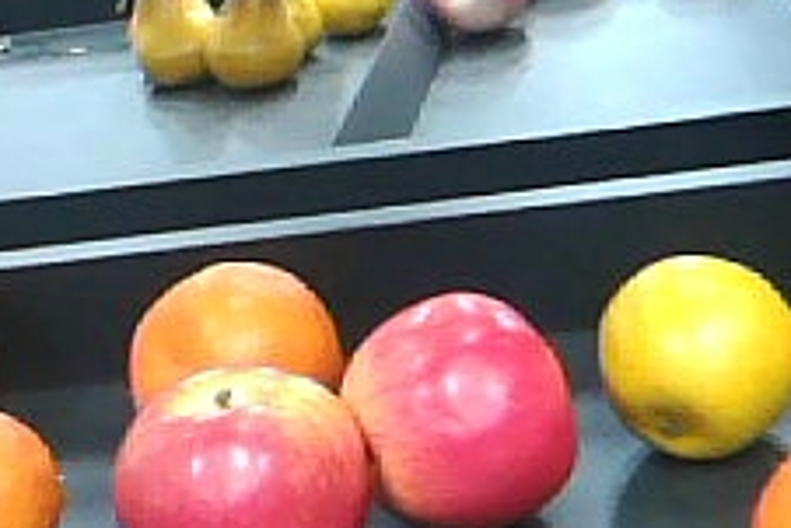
Is the lemon @ (698,333) thinner than 3.5 cm across? Answer: no
To be centred horizontally in the shot, must the lemon @ (698,333) move to the right or to the left? Answer: left
